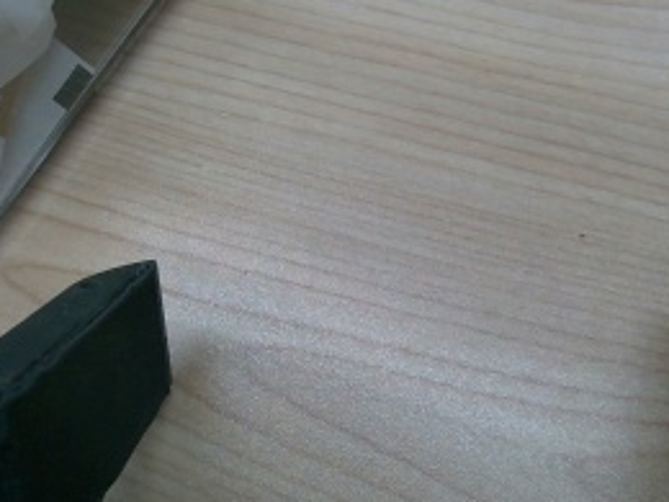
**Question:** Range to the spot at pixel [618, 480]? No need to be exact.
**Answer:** ~9 cm

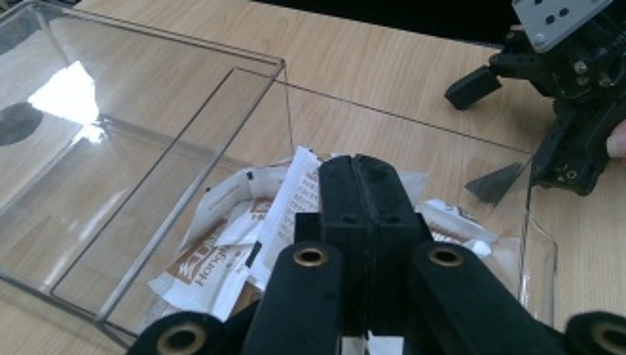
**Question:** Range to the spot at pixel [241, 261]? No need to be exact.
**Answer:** ~21 cm

